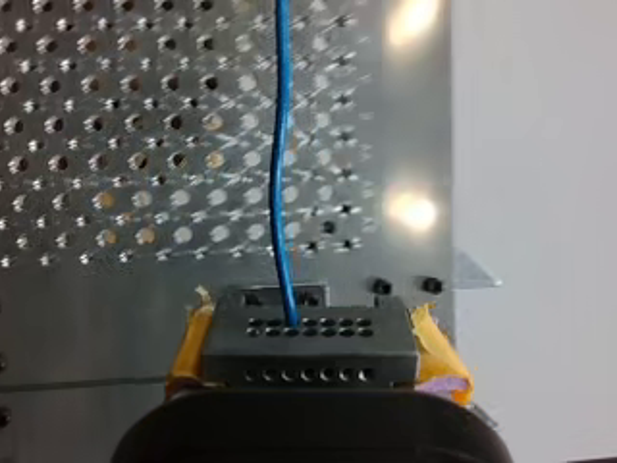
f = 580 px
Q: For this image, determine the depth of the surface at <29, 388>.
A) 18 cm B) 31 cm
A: B
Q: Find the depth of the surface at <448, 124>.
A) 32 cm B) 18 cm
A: A
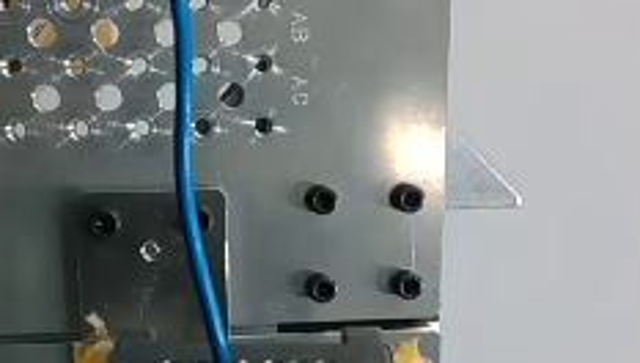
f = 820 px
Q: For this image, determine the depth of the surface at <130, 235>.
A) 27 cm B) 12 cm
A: A
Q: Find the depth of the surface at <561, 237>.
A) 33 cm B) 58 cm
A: A
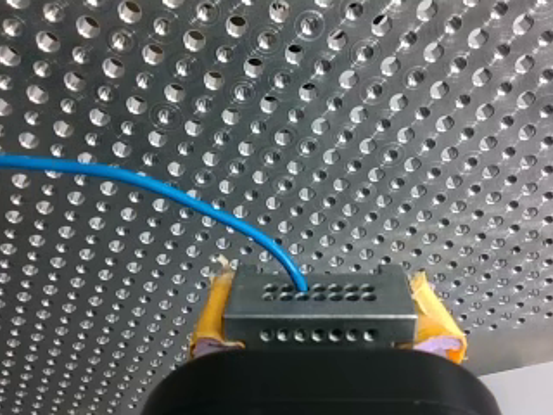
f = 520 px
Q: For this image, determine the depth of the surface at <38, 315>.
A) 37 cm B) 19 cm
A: A
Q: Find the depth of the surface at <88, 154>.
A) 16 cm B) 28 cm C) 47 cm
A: B
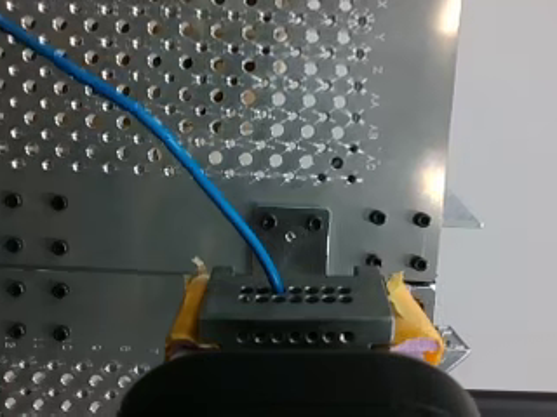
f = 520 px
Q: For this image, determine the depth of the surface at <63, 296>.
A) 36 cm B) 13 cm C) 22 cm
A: A
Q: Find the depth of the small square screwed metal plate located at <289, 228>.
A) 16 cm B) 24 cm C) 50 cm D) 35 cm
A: D
